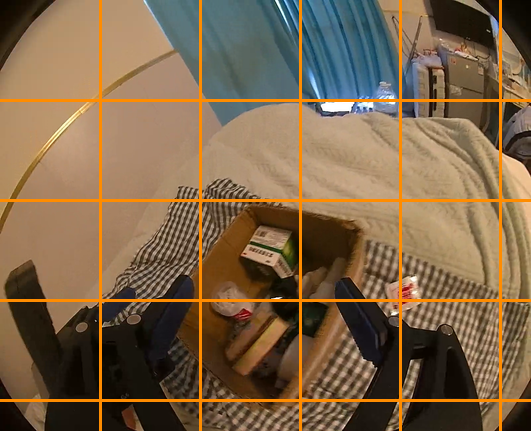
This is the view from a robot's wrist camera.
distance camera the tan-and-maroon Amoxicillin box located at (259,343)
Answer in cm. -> 25.5 cm
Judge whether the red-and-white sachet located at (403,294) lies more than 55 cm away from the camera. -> No
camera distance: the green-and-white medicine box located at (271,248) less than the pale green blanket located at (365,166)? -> Yes
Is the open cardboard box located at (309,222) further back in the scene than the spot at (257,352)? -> Yes
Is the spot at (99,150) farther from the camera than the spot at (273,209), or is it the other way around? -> The spot at (99,150)
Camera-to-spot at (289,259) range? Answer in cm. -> 37.9 cm
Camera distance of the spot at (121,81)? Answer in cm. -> 47.1 cm
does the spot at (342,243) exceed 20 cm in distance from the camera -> Yes
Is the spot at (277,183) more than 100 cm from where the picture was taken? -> No
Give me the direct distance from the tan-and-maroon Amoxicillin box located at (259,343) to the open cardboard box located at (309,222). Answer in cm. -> 20.2 cm
